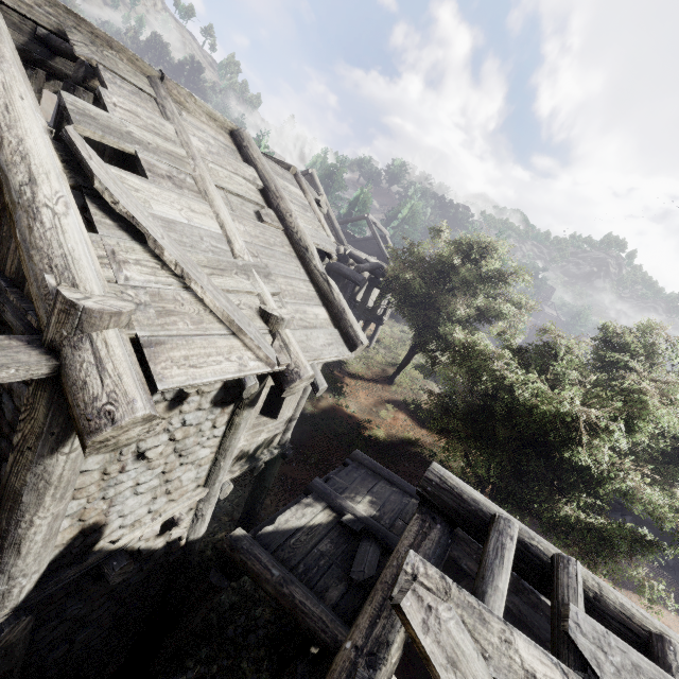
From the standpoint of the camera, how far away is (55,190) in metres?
3.36

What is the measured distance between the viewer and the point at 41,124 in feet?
12.2

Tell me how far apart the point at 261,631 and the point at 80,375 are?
27.6ft

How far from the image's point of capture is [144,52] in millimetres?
64000

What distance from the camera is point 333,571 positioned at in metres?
5.77

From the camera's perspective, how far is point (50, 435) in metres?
3.02

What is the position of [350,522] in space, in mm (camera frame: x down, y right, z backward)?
(3658, 223, -6785)

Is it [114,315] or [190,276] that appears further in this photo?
[190,276]

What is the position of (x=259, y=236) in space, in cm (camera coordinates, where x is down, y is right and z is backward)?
(-196, -152, -645)

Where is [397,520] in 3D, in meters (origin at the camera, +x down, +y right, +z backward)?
(4.04, 1.29, -7.59)

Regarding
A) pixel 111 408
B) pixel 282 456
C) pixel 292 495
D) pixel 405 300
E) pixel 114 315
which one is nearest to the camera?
pixel 111 408

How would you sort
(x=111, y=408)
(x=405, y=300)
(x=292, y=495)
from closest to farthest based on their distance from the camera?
(x=111, y=408), (x=292, y=495), (x=405, y=300)

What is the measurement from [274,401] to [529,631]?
7403 mm

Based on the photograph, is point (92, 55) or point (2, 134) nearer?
point (2, 134)

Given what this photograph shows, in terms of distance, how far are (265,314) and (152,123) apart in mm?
3786

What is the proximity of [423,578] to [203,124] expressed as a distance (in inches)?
337

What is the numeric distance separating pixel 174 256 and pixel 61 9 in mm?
4548

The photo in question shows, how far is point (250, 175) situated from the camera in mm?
7422

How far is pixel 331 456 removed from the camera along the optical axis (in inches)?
529

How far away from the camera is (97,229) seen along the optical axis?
11.9ft

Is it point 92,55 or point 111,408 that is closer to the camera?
point 111,408

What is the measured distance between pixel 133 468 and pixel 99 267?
97.3 inches

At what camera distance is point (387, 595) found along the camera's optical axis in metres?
3.18
